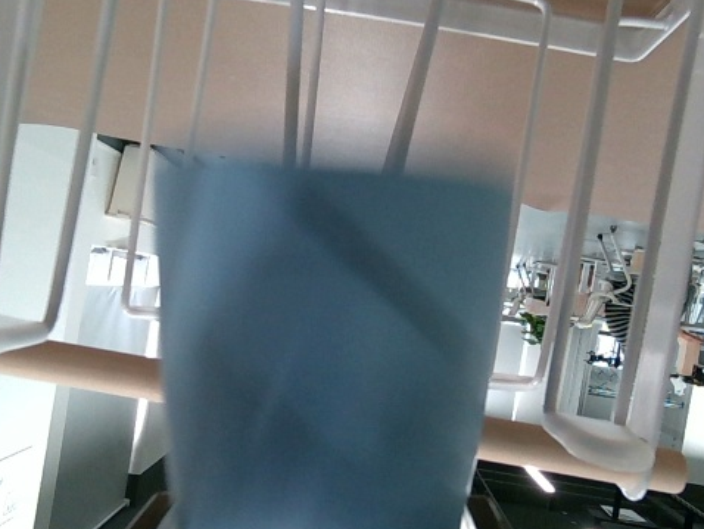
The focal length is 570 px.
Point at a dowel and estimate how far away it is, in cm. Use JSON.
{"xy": [59, 367], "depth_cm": 17.5}
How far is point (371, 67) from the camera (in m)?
0.319
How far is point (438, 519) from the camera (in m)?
0.111
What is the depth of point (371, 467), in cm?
10.1
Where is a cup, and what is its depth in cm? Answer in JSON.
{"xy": [326, 394], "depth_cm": 9.7}
